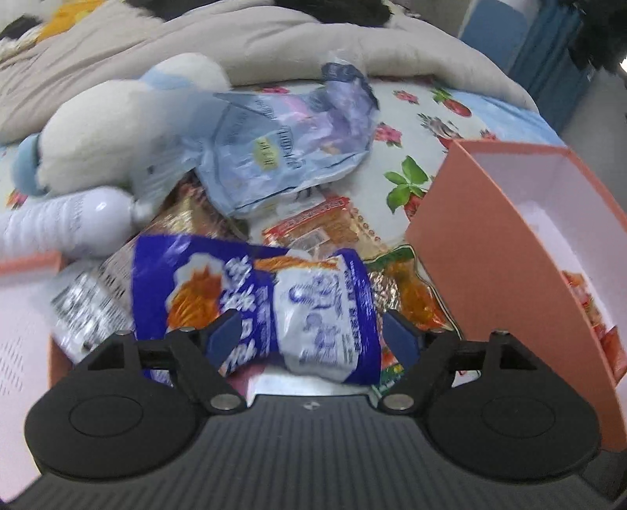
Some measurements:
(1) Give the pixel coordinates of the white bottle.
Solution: (67,224)
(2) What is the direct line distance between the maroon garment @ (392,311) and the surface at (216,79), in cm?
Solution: I don't see a maroon garment.
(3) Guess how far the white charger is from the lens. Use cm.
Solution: The camera can't see the white charger from here.
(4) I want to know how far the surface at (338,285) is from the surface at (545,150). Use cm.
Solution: 32.2 centimeters
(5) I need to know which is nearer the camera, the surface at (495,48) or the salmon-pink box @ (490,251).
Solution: The salmon-pink box @ (490,251)
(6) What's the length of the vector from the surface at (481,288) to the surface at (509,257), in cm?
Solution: 4.0 centimeters
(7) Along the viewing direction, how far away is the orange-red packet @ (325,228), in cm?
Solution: 26.3 centimeters
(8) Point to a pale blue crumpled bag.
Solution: (282,145)
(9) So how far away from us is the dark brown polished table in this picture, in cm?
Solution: I don't see any dark brown polished table in this image.
